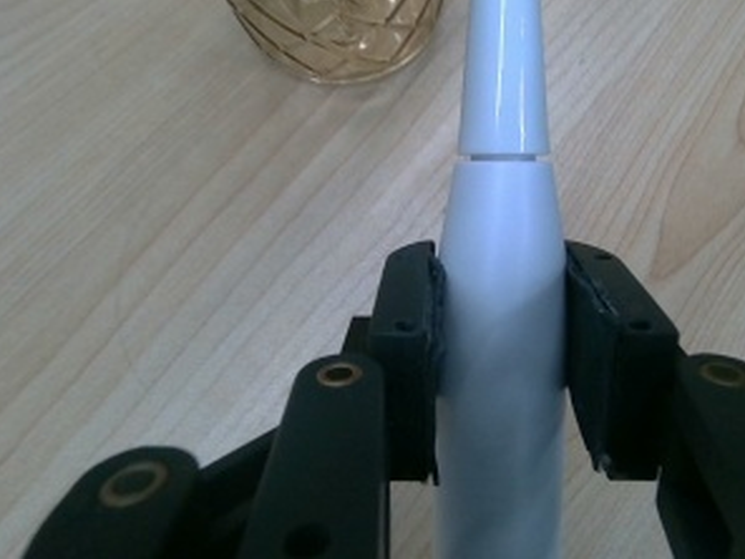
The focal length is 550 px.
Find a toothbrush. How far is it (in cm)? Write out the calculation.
Pixel: (502, 404)
Edges: (441, 256), (564, 258)
Size in the image = √((564 - 441)² + (258 - 256)²) = 123 px
Actual size ≈ 2.1 cm
Depth = focal length × actual size / size in the image = 550 × 2.1 / 123 = 9.4 cm
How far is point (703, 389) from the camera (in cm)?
6.7
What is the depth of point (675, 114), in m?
0.183
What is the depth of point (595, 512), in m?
0.158
